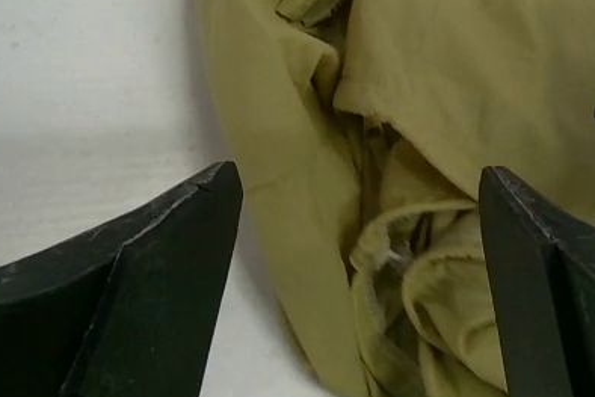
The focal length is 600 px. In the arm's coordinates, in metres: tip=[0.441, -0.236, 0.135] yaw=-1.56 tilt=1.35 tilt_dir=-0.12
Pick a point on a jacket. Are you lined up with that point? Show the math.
Jacket: at (511, 0)
Going straight down, the gripper lands at: (220, 252)
Gap right in the picture: about 0.100 m
Gap up in the picture: about 0.115 m
Picture right, in the arm's axes = (cos(yaw), sin(yaw)) = (cos(-1.56), sin(-1.56)) = (0.011, -1.000)
Picture up, in the arm's axes = (-sin(yaw), cos(yaw)) = (1.000, 0.011)
Move = gap right * picture right + gap up * picture up = 0.100 * (0.011, -1.000) + 0.115 * (1.000, 0.011) = (0.116, -0.099) m
New position = tip + move = (0.441, -0.236) + (0.116, -0.099) = (0.557, -0.335) m
Length of the move = sqrt(0.116^2 + (-0.099)^2) = 0.153 m
Lined up (within 0.02 m)? 0.153 >= 0.02, so no
